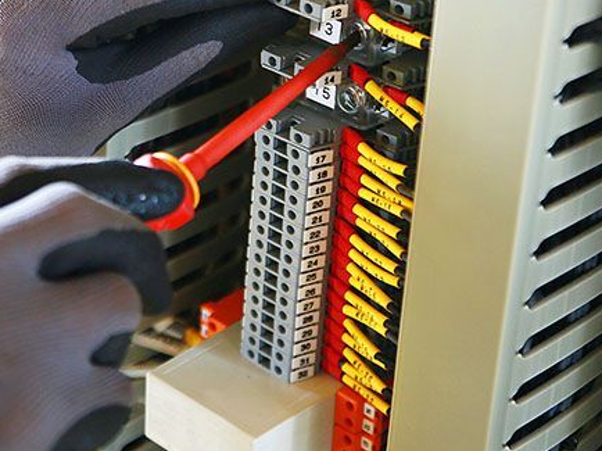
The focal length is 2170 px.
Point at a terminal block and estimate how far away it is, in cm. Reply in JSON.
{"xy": [289, 242], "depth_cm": 86.1}
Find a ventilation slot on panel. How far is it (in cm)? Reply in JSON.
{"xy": [591, 221], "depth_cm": 82.3}
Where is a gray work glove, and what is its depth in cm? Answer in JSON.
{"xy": [40, 22], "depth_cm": 82.4}
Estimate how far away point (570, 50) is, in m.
0.754
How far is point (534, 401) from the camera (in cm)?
82.0
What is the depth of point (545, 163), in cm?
76.7
